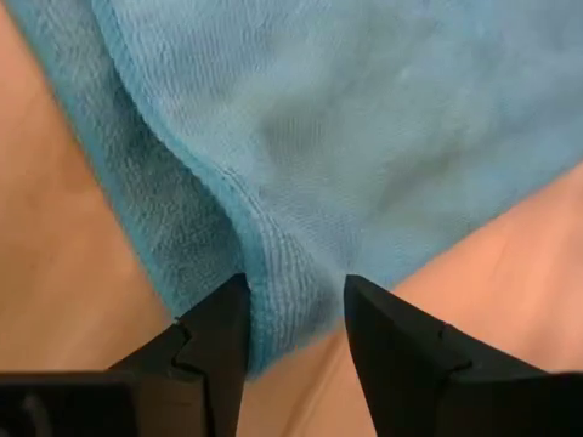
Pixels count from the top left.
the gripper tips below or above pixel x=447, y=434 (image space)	Above.
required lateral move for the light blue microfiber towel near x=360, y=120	Right.
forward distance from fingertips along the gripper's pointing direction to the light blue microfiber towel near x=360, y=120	4.8 centimetres.
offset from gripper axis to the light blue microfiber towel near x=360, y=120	Right 2.5 centimetres, then up 4.1 centimetres.
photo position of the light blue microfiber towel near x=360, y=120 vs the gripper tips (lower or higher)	Higher.
